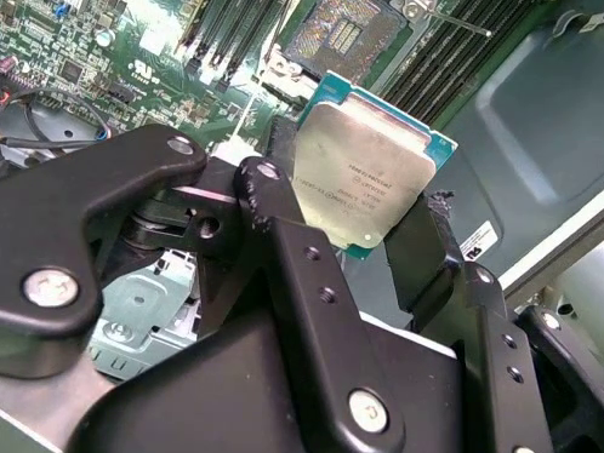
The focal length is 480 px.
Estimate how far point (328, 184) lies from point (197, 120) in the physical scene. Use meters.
0.196 meters.
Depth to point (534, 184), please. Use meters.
0.221 meters.
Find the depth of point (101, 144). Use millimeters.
91 millimeters.
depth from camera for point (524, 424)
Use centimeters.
7.4 centimeters.
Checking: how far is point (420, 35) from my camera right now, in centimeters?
28.0 centimeters.
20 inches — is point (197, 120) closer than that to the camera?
Yes.
